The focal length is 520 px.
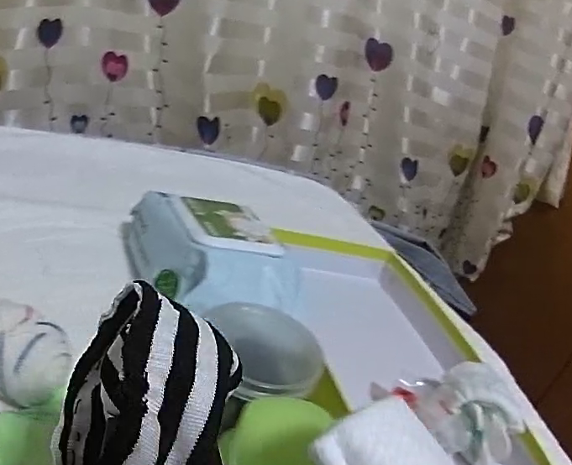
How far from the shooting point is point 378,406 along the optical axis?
6.31 inches

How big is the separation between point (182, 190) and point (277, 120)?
0.41 meters

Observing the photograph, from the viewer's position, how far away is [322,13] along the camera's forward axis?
0.82m

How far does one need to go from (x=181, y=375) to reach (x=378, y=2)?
37.84 inches

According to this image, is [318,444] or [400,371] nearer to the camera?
[318,444]

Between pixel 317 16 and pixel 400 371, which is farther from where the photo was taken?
pixel 317 16

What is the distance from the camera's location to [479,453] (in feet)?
0.99

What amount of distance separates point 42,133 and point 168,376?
1.838ft

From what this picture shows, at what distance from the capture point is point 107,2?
697mm

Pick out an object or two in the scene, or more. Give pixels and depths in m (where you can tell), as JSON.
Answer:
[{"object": "wipes pack", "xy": [210, 248], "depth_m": 0.310}, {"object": "clear lidded jar", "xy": [269, 349]}, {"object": "black-and-white striped sock", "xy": [151, 391], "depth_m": 0.092}, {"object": "white roll", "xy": [4, 349], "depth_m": 0.214}]

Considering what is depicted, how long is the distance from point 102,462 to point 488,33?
1111mm

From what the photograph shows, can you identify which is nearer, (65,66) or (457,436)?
(457,436)

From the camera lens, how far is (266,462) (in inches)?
7.54

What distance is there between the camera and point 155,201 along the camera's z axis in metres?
0.38

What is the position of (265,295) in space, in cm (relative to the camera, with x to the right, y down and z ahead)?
(-1.2, 3.8, 31.6)

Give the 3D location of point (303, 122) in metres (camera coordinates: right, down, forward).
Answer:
(0.037, -0.195, 0.917)

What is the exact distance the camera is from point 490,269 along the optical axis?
3.947ft

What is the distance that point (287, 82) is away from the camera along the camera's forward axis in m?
0.88
